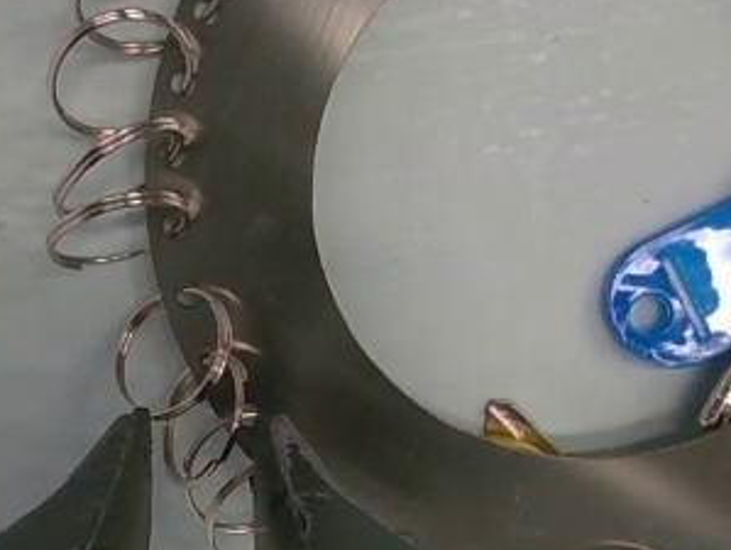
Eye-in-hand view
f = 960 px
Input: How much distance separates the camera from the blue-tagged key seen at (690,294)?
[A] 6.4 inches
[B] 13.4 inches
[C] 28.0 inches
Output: A
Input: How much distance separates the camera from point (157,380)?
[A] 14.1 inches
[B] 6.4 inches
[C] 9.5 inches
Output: B
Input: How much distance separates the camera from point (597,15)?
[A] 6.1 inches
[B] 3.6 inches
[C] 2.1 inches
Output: A
